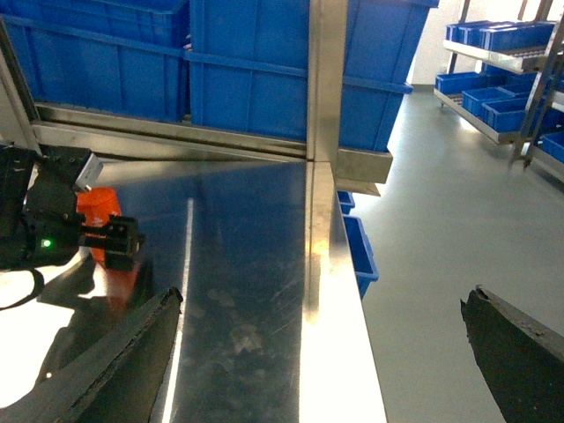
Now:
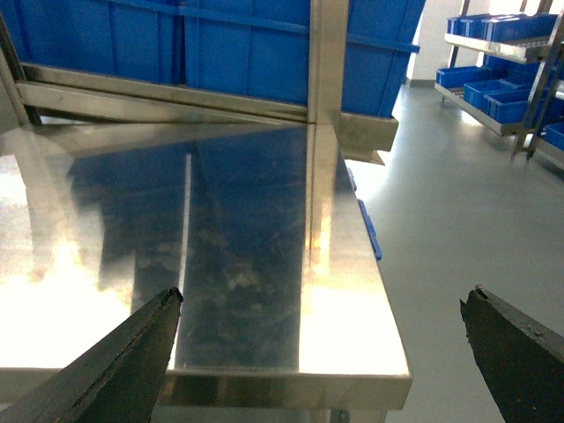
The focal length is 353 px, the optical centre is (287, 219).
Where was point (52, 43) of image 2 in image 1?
[64, 82]
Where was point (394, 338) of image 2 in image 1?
[378, 405]
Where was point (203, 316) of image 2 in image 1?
[214, 383]
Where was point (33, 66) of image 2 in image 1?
[47, 106]
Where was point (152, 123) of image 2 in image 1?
[159, 161]
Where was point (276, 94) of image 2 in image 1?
[276, 130]
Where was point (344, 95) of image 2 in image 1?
[341, 132]
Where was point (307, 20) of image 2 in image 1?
[305, 64]
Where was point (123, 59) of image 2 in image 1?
[131, 96]
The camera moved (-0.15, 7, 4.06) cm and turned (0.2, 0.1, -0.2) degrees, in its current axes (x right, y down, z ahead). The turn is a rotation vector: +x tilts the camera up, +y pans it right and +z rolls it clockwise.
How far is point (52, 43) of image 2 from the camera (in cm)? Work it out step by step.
Same point in image 1: (64, 82)
Lens distortion: small
With the camera's turn undone = (64, 82) rotated by (-0.2, -0.1, 0.2) degrees = (64, 82)
Shift in y = 82 − 43 = 39 px
Pixels from centre = 82 − 219 = -137 px
Depth = (focal length × move down − pixels from centre × move ahead) ÷ shift = (353 × 7 − (-137) × 4.06) ÷ 39 = (2471 − (-556.22)) ÷ 39 = 3027.22 ÷ 39 = 77.6 cm
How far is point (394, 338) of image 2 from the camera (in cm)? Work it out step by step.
Same point in image 1: (378, 405)
Lens distortion: small
With the camera's turn undone = (378, 405) rotated by (-0.2, -0.1, 0.2) degrees = (377, 407)
Shift in y = 407 − 338 = 69 px
Pixels from centre = 407 − 219 = 188 px
Depth = (focal length × move down − pixels from centre × move ahead) ÷ shift = (353 × 7 − 188 × 4.06) ÷ 69 = (2471 − 763.28) ÷ 69 = 1707.72 ÷ 69 = 24.7 cm
